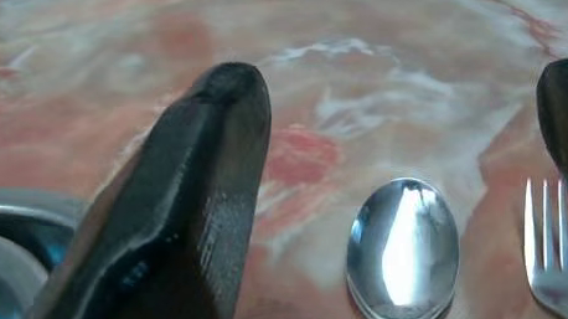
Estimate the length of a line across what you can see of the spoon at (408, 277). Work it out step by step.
True size ≈ 3.6 cm
Endpoints: (346, 277), (455, 277)
Apparent size = 455 - 346 = 109 px
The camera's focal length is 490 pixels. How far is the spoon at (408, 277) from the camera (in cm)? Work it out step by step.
Depth = focal length × true size / apparent size = 490 × 3.6 / 109 = 16.2 cm
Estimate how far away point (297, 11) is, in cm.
35.3
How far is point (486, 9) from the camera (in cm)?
35.7
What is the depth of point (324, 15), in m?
0.347
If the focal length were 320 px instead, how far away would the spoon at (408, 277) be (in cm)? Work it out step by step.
Depth = focal length × true size / apparent size = 320 × 3.6 / 109 = 10.6 cm
